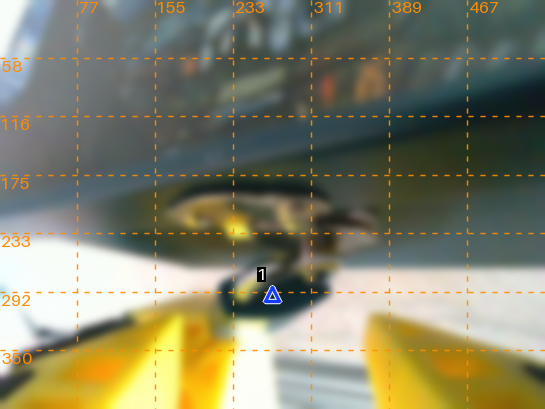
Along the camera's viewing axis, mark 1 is 3.4 in out.
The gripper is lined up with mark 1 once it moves 0.0 in to the left and 0.5 in up.
